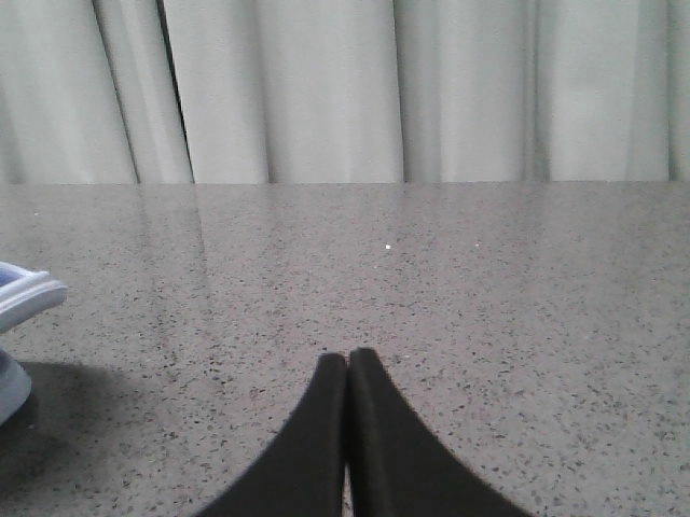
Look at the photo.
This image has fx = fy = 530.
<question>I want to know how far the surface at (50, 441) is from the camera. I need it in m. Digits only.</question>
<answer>0.241</answer>
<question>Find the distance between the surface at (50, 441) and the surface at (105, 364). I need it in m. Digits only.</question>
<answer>0.059</answer>
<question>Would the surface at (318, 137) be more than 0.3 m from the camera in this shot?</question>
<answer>Yes</answer>
